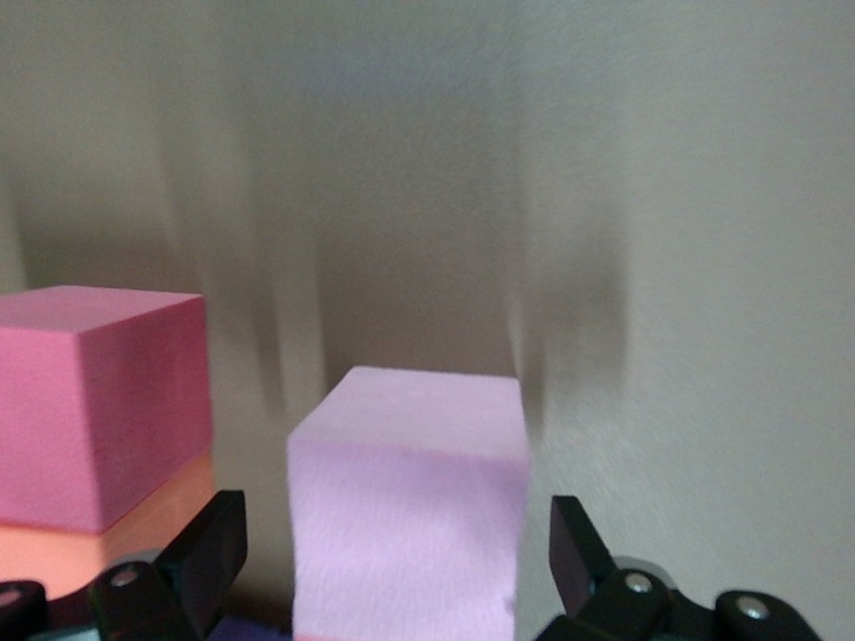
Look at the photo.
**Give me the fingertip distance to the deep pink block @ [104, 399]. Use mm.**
94

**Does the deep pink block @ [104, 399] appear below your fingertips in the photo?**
no

